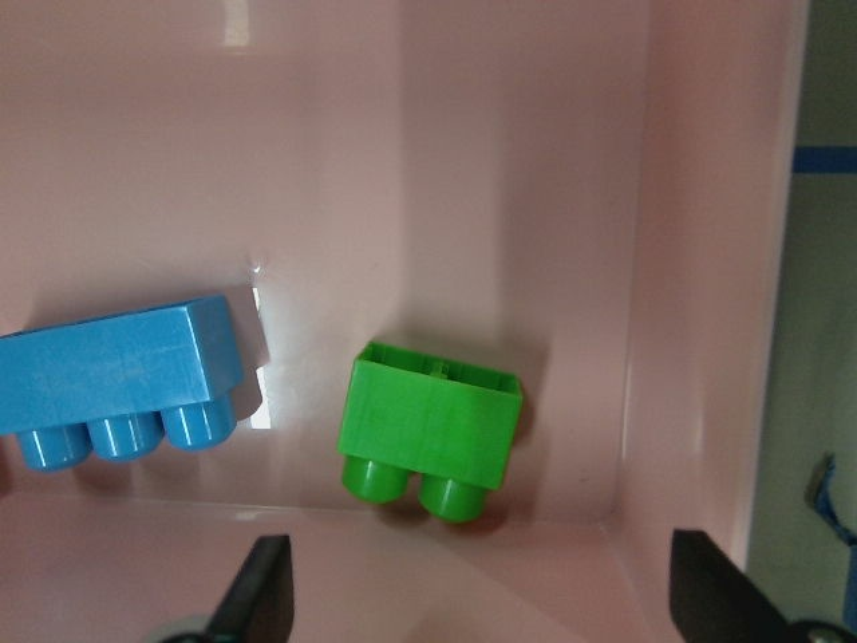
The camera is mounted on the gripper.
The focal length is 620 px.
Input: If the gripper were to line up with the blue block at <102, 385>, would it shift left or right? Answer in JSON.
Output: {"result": "left"}
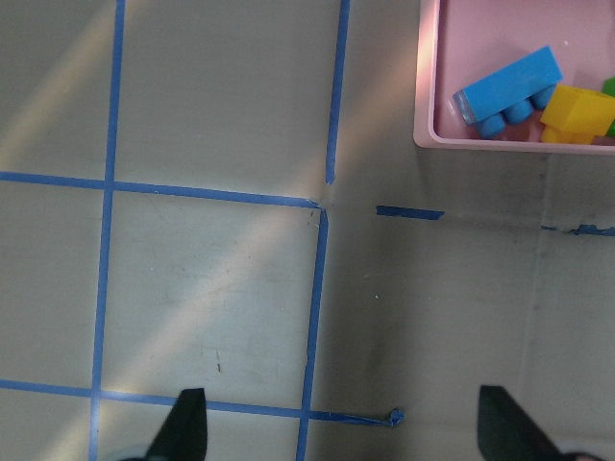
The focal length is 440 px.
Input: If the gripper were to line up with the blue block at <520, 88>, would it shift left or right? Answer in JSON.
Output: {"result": "right"}
